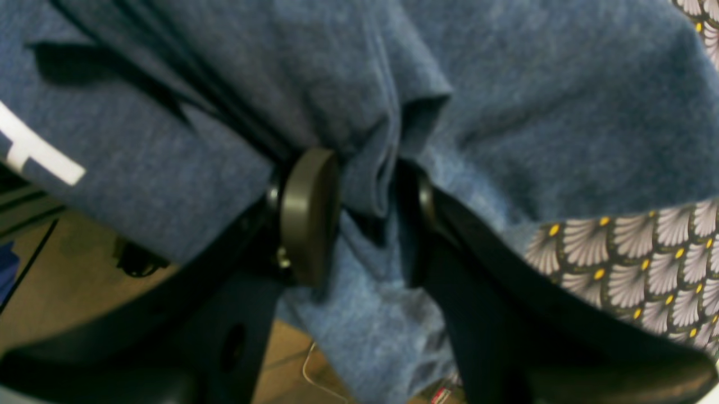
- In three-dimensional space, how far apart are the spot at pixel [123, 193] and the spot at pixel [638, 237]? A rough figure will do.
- 22 cm
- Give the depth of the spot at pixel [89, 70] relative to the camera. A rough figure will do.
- 8 cm
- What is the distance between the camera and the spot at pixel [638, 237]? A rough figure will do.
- 15 cm
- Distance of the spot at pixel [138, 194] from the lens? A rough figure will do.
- 10 cm
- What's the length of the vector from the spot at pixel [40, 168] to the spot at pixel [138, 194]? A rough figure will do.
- 3 cm
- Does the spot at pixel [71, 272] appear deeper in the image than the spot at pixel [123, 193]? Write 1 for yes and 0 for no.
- 1
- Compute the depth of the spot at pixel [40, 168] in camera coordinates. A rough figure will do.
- 9 cm
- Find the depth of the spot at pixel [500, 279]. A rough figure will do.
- 6 cm
